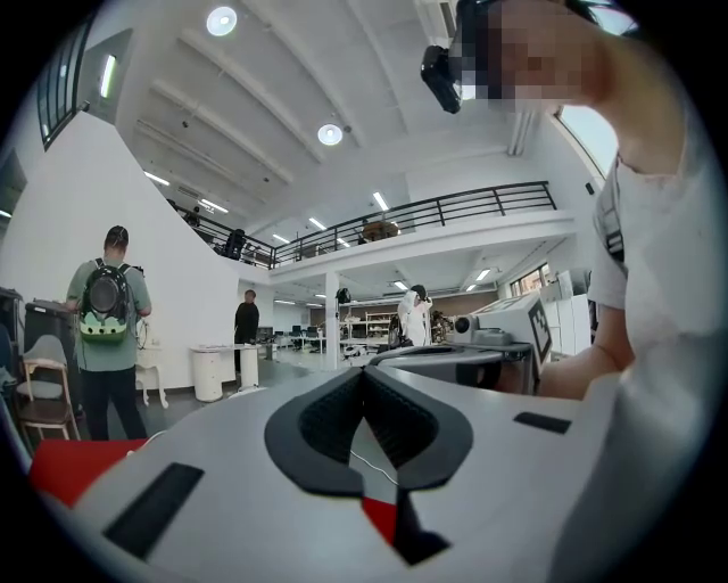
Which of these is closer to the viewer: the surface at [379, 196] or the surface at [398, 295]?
surface at [379, 196]
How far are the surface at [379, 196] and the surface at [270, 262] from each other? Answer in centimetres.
366
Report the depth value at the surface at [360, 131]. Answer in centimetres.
317
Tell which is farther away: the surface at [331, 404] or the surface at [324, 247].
surface at [324, 247]
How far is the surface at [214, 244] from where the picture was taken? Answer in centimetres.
322
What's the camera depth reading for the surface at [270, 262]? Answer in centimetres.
473
